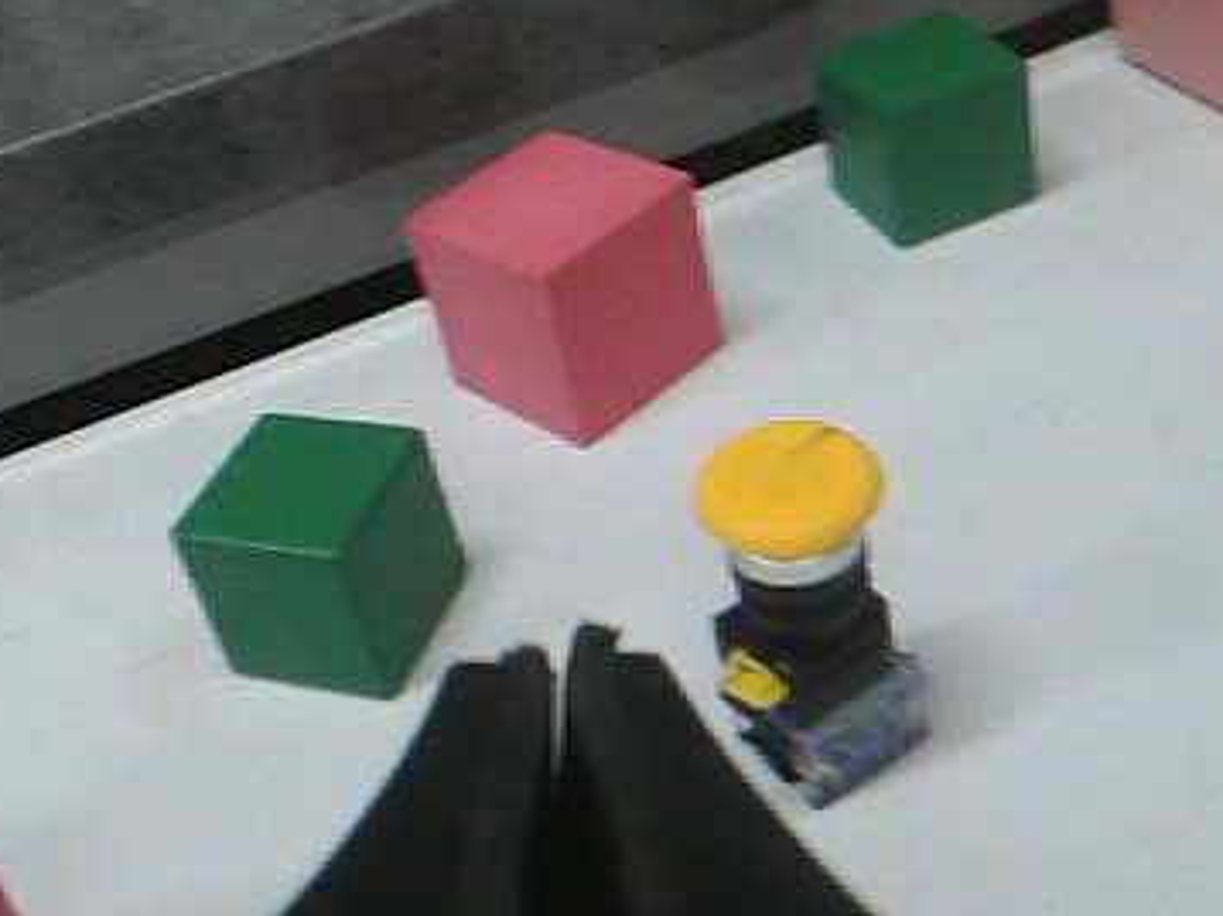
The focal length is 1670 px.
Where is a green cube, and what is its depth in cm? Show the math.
Pixel: (319, 541)
Edges: (172, 531), (463, 572)
Size in the image = √((463 − 172)² + (572 − 531)²) = 294 px
Physical size ≈ 7.6 cm
Depth = focal length × physical size ÷ size in the image = 1670 × 7.6 ÷ 294 = 43.2 cm
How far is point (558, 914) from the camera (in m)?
0.108
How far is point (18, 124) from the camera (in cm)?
50.6
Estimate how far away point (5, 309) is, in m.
0.523
